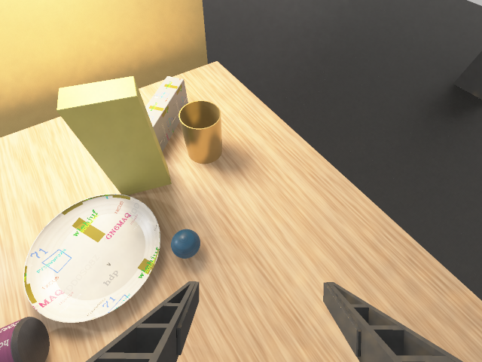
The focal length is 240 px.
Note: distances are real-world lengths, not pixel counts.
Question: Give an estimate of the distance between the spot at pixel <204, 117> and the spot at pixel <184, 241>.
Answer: Around 290 millimetres.

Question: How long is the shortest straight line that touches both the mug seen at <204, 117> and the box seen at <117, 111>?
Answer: Around 55 millimetres.

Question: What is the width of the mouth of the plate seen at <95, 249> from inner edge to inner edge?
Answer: Around 223 millimetres.

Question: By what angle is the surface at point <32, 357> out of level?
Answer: Around 90 degrees.

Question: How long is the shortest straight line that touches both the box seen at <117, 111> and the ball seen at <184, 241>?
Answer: Around 127 millimetres.

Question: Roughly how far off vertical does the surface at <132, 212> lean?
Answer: Around 64 degrees.

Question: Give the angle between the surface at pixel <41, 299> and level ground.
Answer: Around 36 degrees.

